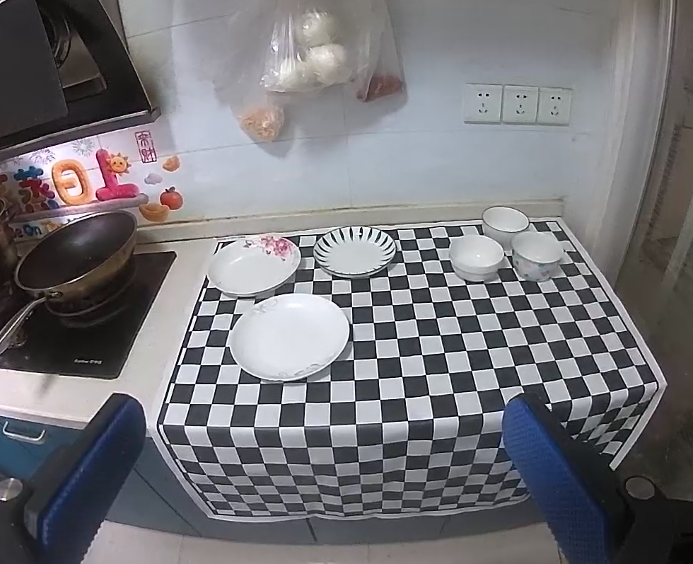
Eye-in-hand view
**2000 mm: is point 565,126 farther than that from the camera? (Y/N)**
N.

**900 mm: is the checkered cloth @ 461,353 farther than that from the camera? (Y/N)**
N.

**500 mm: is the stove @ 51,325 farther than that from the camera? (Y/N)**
Y.

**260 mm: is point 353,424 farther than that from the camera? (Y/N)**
Y.

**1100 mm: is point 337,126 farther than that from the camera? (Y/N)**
N.

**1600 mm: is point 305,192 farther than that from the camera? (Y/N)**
N.

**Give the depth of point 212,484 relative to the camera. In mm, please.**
704

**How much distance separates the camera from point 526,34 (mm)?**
686

